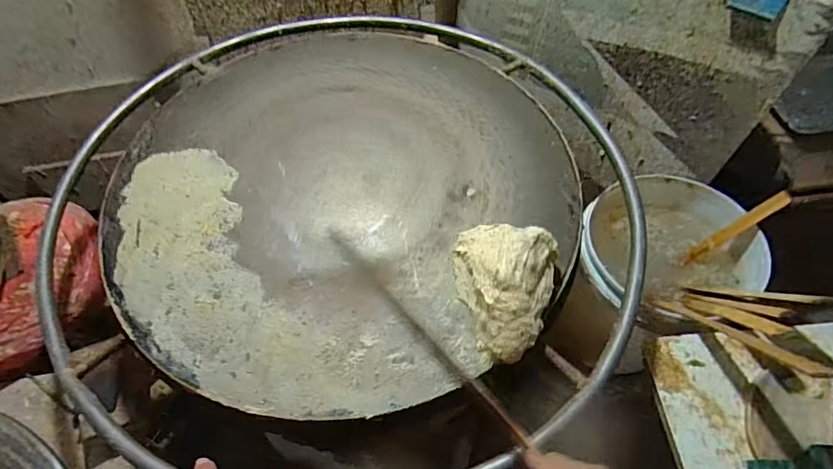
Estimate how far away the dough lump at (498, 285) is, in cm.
51.7
